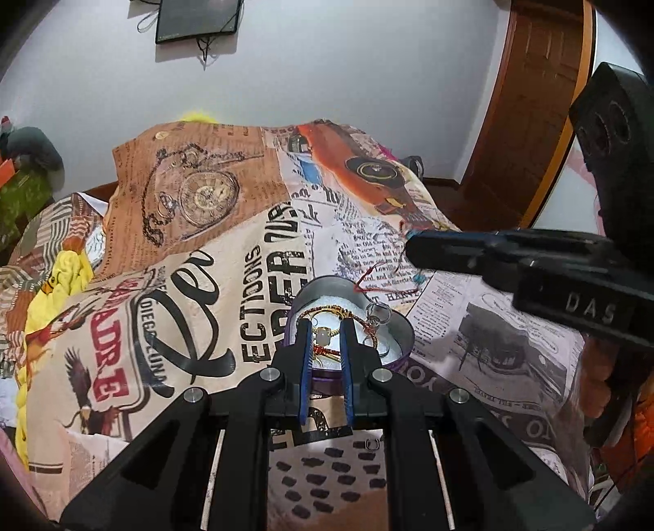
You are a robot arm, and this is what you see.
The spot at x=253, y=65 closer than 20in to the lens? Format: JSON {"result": false}
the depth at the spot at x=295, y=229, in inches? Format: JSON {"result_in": 12.0}
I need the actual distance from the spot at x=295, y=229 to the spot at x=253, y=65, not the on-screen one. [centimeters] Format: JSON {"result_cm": 118.2}
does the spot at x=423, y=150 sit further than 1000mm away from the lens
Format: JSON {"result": true}
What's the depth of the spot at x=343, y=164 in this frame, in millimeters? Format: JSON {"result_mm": 631}
